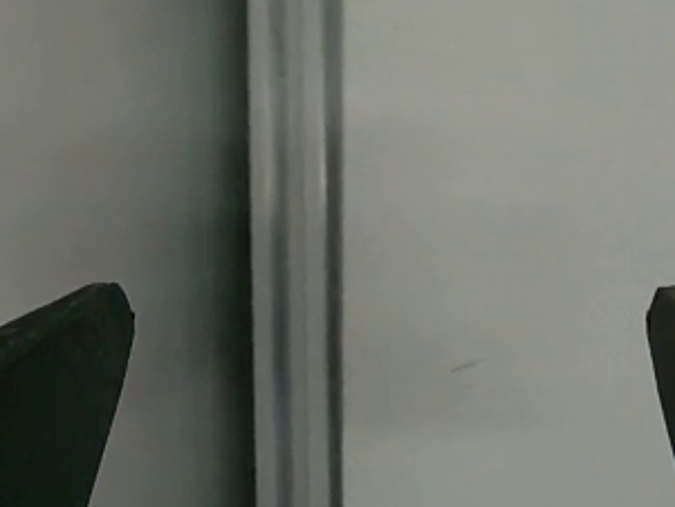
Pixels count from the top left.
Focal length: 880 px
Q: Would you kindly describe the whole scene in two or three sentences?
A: A grey, ridged strip runs vertically between two plain, pale grey surfaces, with a dark shadow along its left side. A small dark mark can be seen on the right-hand surface. The dark tips of a gripper show at the lower left and right edges.
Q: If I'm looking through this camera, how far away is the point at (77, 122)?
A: 38.0 centimeters.
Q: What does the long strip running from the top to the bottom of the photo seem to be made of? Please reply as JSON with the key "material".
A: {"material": "metal"}
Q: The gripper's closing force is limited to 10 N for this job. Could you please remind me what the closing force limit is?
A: 10 N
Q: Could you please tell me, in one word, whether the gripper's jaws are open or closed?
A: Open
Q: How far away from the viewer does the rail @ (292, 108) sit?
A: 40.1 centimeters.
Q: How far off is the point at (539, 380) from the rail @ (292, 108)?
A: 16.4 centimeters.
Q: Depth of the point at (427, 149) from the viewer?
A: 34.6 centimeters.
